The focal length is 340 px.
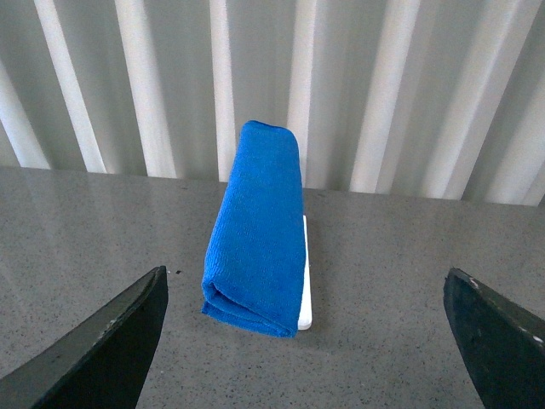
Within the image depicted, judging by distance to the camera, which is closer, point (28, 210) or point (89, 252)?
point (89, 252)

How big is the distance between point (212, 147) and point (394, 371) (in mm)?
525

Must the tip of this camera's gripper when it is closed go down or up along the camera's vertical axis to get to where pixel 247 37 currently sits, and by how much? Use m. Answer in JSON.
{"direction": "up", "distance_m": 0.311}

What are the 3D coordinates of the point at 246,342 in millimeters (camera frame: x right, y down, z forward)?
(-30, 154, 392)

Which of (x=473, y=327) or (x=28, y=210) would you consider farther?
(x=28, y=210)

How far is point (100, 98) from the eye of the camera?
2.177 ft

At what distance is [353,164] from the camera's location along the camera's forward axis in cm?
69.6

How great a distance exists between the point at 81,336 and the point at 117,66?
2.266 ft

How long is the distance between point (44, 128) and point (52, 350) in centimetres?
81.7

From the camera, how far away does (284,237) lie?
0.342 metres

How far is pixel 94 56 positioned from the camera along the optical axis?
2.044ft

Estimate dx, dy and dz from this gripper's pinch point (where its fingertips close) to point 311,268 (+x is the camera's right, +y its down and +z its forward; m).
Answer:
(0.049, 0.067, 0.406)

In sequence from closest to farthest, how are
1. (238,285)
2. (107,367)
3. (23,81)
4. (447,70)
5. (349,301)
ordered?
(107,367) → (238,285) → (349,301) → (447,70) → (23,81)

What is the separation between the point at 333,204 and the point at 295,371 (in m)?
0.375

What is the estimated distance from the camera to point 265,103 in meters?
0.646

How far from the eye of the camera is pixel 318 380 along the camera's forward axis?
357 mm

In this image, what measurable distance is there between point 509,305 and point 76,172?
83.9 cm

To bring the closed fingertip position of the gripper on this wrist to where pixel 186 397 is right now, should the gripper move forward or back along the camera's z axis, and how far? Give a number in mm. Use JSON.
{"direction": "forward", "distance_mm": 235}

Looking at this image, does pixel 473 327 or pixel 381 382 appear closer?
pixel 473 327

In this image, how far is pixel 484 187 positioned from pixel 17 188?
3.172 feet

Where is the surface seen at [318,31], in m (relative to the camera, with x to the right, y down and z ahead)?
(0.074, -0.286, 0.544)

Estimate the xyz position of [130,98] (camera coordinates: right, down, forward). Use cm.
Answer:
(-28.0, -22.0, 67.0)

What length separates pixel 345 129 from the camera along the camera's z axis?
669mm

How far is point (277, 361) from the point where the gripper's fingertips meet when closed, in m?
0.309

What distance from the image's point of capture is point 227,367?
14.39 inches

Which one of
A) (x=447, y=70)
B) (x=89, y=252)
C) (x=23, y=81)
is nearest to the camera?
(x=89, y=252)

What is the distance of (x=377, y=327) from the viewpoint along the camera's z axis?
0.419 m
